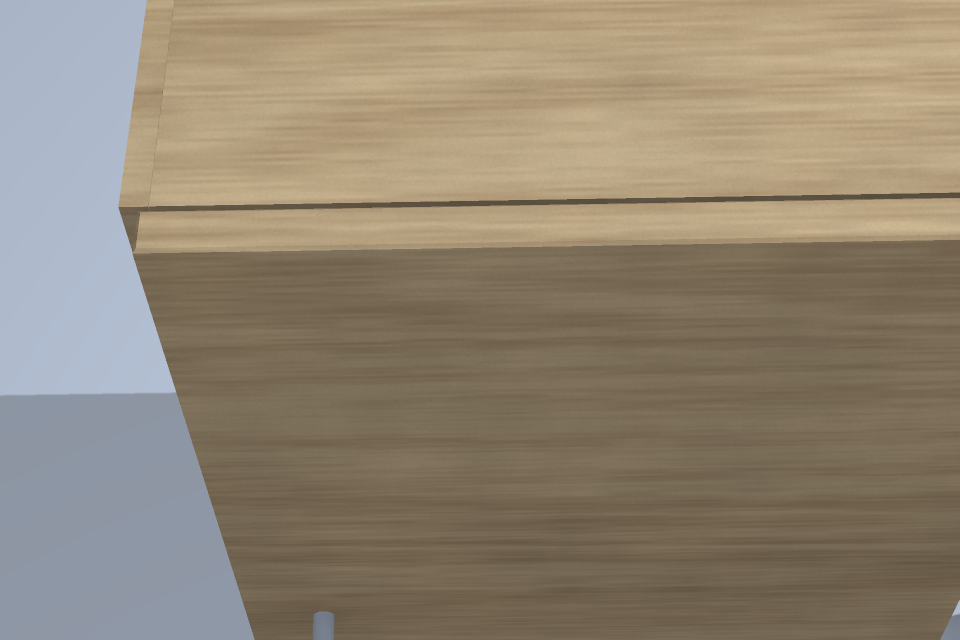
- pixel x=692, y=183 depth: 476 mm
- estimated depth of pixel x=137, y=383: 1116 mm
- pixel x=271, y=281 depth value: 480 mm
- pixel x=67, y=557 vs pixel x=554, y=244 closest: pixel x=554, y=244
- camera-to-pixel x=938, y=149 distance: 481 mm
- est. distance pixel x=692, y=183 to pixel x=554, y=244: 43 mm
